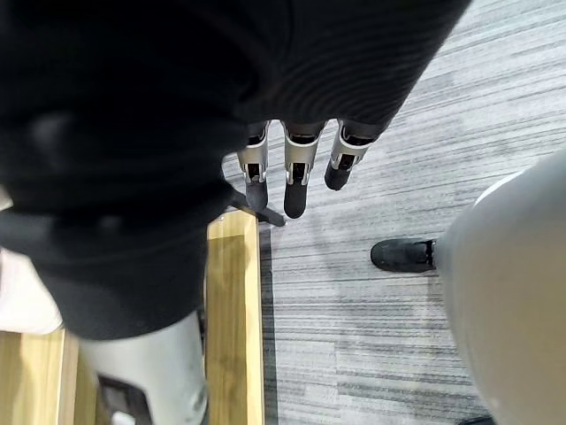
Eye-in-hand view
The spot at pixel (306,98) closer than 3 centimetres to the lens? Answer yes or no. no
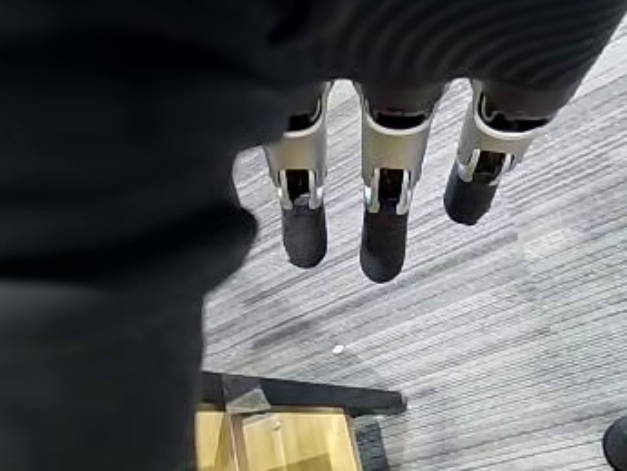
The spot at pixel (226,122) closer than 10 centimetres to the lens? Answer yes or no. yes
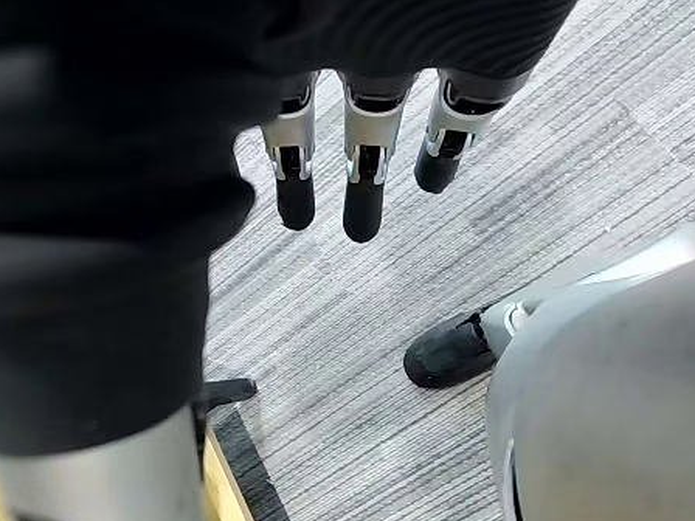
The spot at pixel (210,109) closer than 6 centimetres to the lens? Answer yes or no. yes
